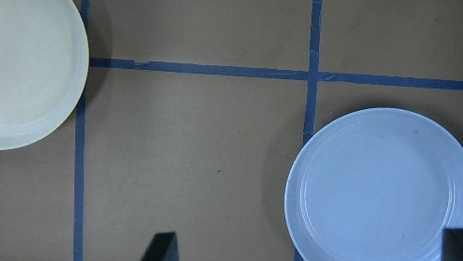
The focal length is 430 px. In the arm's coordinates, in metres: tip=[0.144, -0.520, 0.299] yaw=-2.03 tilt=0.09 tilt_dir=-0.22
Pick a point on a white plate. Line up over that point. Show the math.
White plate: pixel (381, 179)
Where the gripper would land: (293, 129)
Gap right in the image ≈ 0.094 m
Gap up in the image ≈ -0.056 m
Image right, in the arm's axes = (cos(yaw), sin(yaw)) = (cos(-2.03), sin(-2.03)) = (-0.443, -0.896)
Image up, in the arm's axes = (-sin(yaw), cos(yaw)) = (0.896, -0.443)
Move = gap right × image right + gap up × image up = 0.094 × (-0.443, -0.896) + (-0.056) × (0.896, -0.443) = (-0.092, -0.059) m
Goal = tip + move = (0.144, -0.520) + (-0.092, -0.059) = (0.052, -0.579) m
Distance to move = √((-0.092)² + (-0.059)²) = 0.109 m
Already lined up (within 0.02 m)? 0.109 ≥ 0.02, so no
